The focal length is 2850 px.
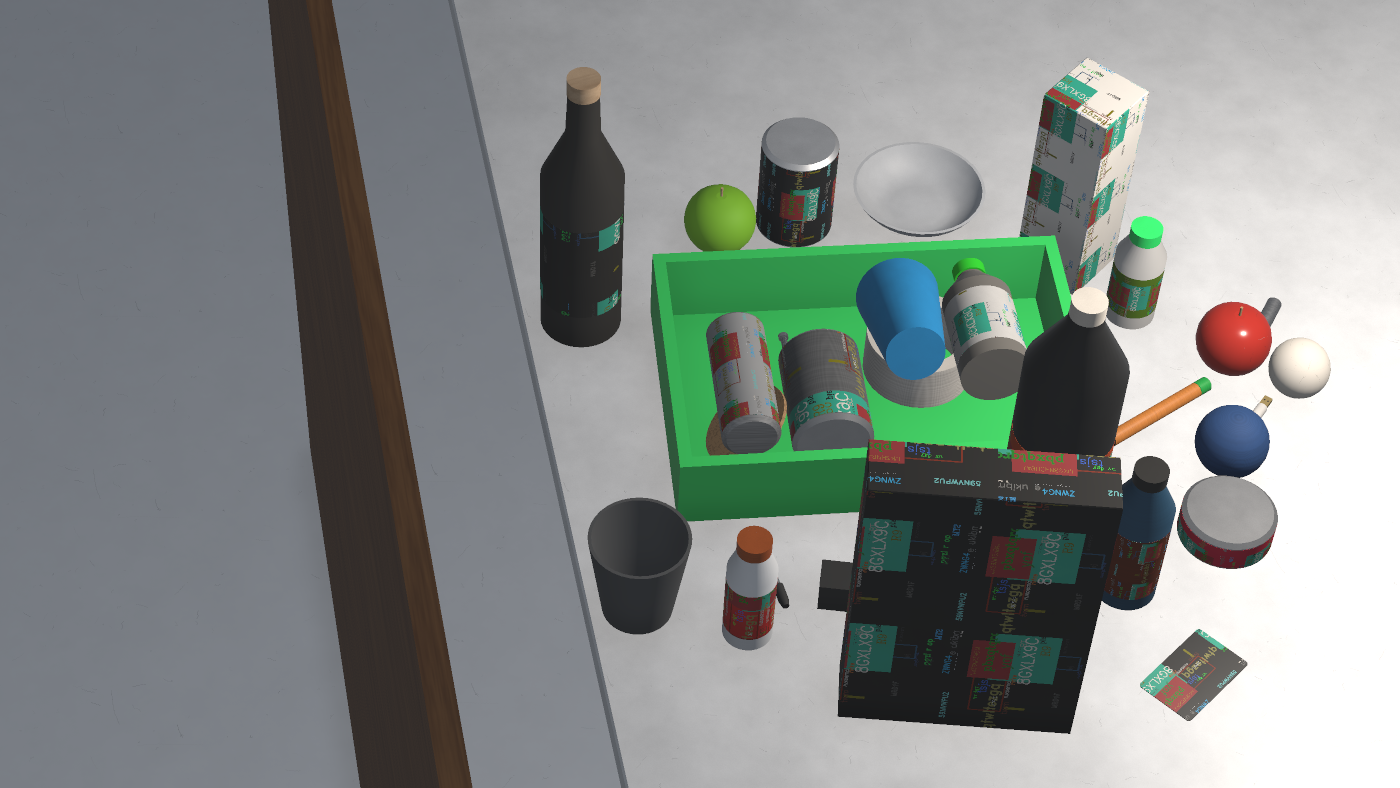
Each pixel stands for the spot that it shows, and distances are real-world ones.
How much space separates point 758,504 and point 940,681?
26.6 centimetres

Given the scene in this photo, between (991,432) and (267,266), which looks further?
(267,266)

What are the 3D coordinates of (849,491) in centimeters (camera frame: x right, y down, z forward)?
(13.2, 8.6, 252.0)

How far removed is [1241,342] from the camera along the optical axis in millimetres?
2626

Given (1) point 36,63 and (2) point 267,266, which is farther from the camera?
(1) point 36,63

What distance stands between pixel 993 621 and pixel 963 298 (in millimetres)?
394

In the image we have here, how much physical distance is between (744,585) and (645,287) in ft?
1.452

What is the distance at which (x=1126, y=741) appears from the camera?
2.389 meters

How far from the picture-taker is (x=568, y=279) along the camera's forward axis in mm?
2598

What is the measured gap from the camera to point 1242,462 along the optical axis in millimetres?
2545

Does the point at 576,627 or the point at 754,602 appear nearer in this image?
the point at 754,602

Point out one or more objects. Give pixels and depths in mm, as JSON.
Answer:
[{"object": "can", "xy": [825, 391], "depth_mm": 2536}, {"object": "box", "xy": [976, 584], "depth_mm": 2250}]

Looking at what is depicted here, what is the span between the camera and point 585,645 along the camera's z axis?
357.5cm

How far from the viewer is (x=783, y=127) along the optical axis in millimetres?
2714

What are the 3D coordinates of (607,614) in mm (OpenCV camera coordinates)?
(-79, 189, 2439)

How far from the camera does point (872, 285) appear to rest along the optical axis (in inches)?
101.35

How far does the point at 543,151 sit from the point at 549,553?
0.946 metres

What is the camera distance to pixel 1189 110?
291.7 cm
